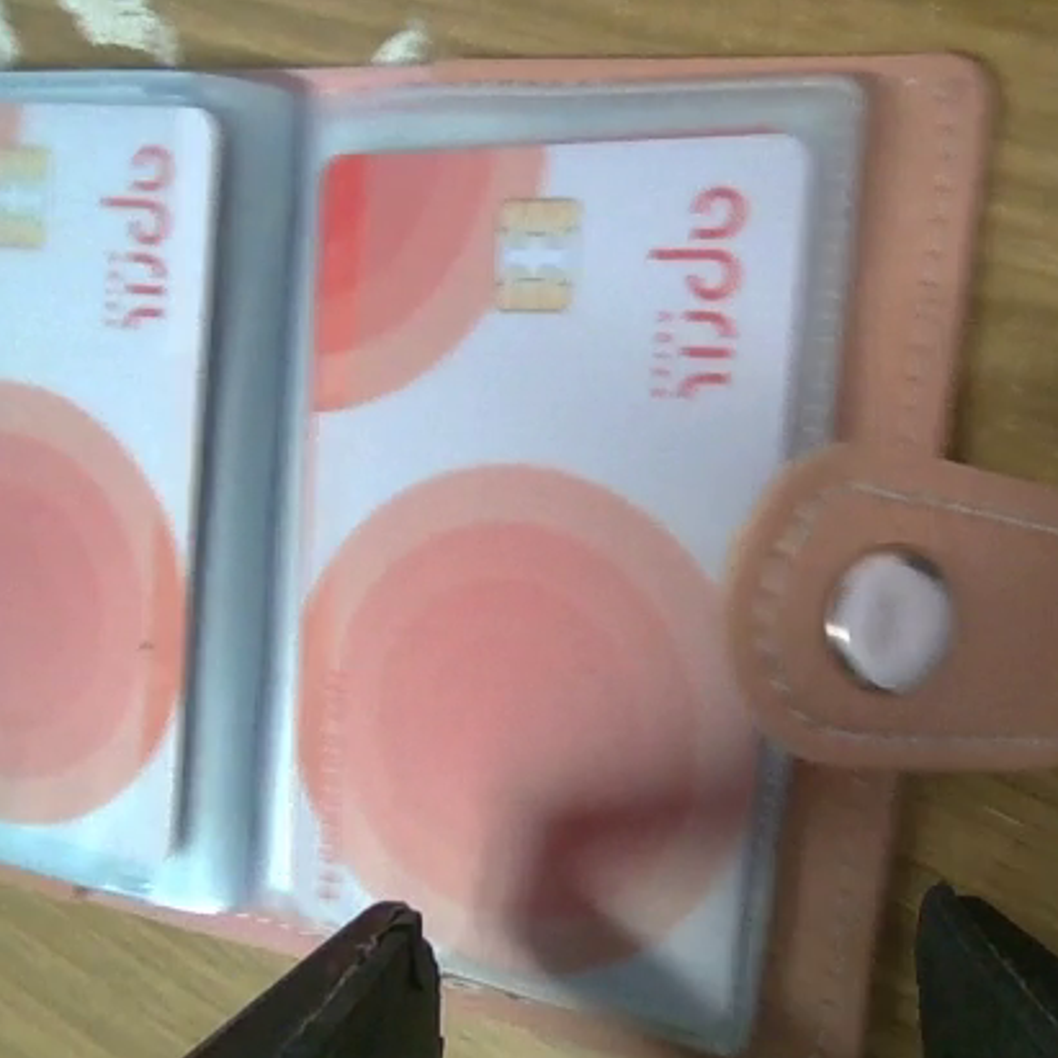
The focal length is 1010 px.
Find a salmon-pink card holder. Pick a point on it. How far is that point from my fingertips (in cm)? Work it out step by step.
Where the fingertips would meet: at (678, 957), depth ≈ 9.6 cm
Salmon-pink card holder: at (402, 485), depth ≈ 10.9 cm
Forward = object depth − fingertip depth = 10.9 − 9.6 = 1.3 cm
Right of the fingertips ≈ -3.0 cm
Down from the fingertips ≈ -4.7 cm
Distance = √(forward² + right² + down²) = √(1.3² + (-3.0)² + (-4.7)²) = 5.7 cm
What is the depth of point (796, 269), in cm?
9.3
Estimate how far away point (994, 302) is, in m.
0.096
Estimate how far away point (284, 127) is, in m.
0.112
